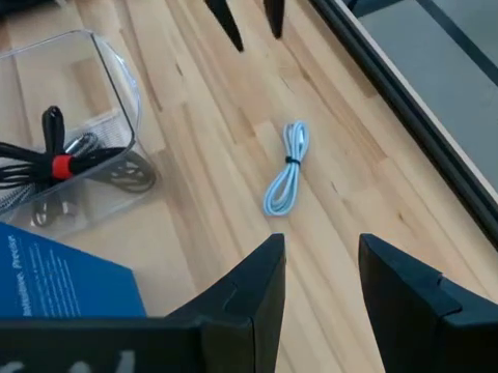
The horizontal offset in the image from the tool tip to the blue box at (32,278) is 0.153 meters to the left.
The remaining forward travel before the fingers are even with the blue box is 0.057 meters.
To face the blue box head-on, the arm should shift in its camera frame down.
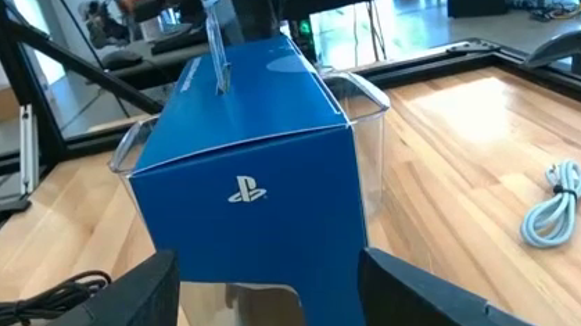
The horizontal offset in the image from the tool tip to the blue box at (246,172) is 0.007 meters to the left.
The remaining forward travel before the fingers are even with the blue box is 0.023 meters.
To face the blue box head-on, the arm should shift in its camera frame up.
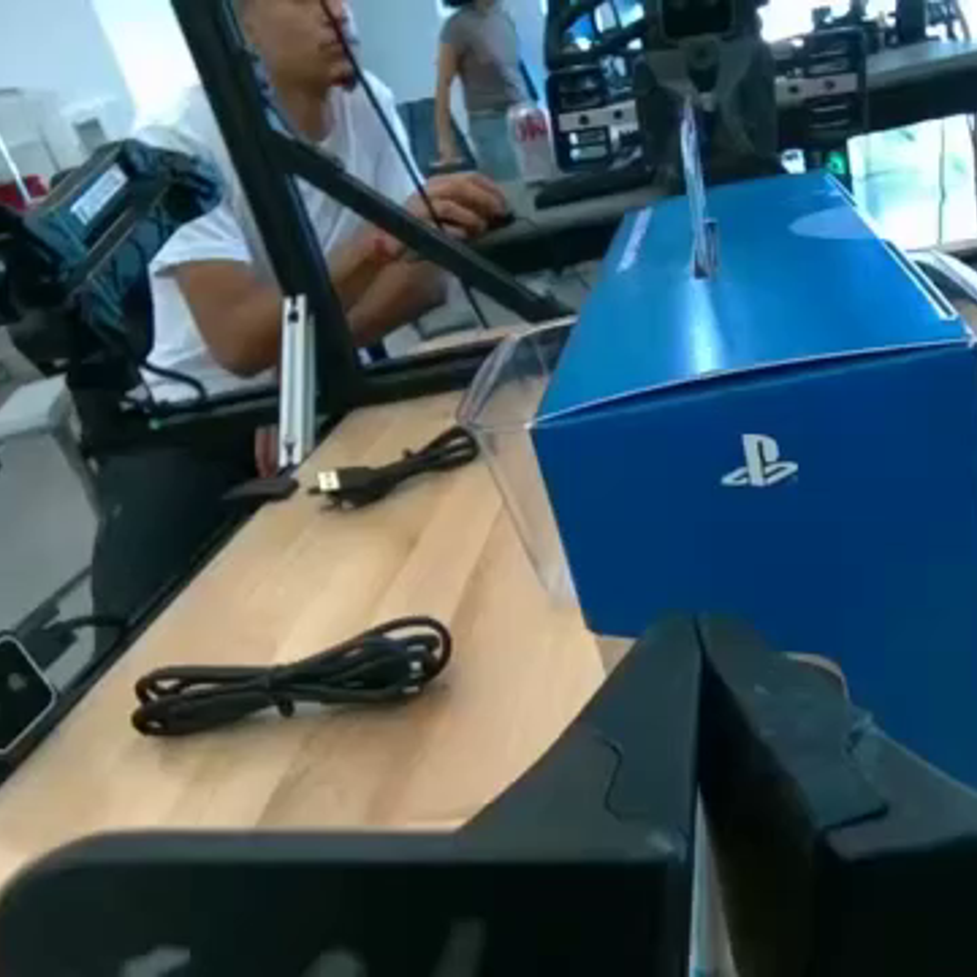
The horizontal offset in the image from the tool tip to the blue box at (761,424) is 0.009 meters to the right.
The remaining forward travel before the fingers are even with the blue box is 0.023 meters.
To face the blue box head-on, the arm should shift in its camera frame up.
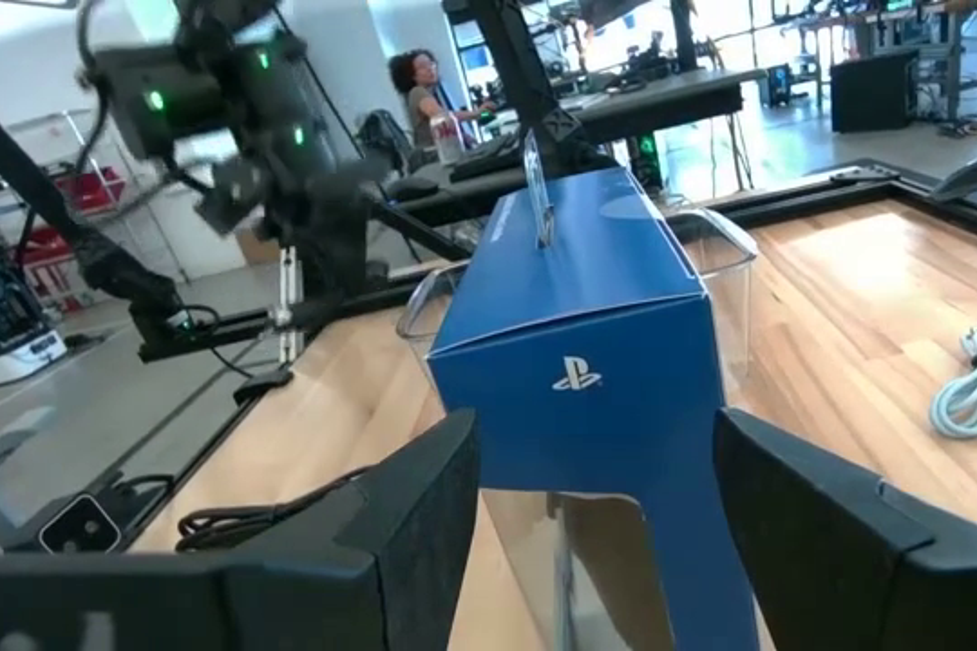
The horizontal offset in the image from the tool tip to the blue box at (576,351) is 0.005 meters to the left.
The remaining forward travel before the fingers are even with the blue box is 0.023 meters.
